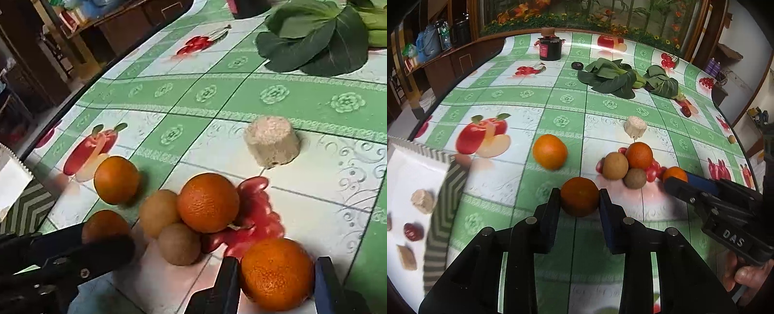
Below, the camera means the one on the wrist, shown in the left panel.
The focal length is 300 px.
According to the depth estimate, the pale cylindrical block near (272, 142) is 6.3 inches from the camera.
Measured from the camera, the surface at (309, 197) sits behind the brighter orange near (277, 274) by 1.7 inches.
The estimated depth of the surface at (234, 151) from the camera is 7.8 inches.
